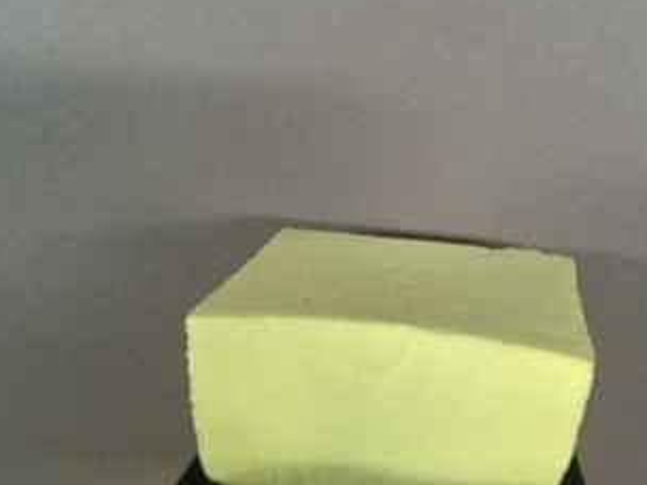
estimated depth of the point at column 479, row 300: 14.1 cm.
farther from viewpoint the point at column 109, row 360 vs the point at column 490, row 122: The point at column 109, row 360.
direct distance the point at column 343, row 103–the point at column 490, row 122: 3.7 cm.
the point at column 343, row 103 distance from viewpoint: 20.6 cm.
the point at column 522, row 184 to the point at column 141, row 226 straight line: 9.9 cm.
